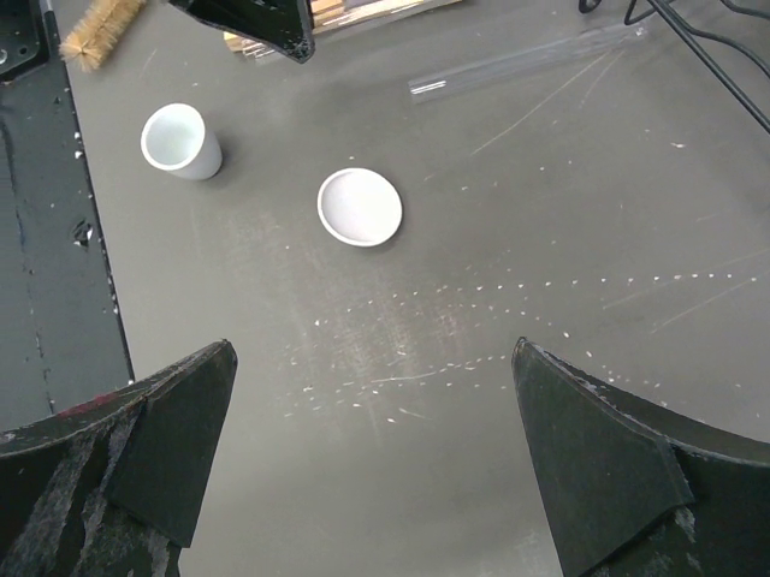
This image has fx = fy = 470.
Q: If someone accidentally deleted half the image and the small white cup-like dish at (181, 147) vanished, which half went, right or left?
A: left
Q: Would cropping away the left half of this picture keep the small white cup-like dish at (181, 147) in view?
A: no
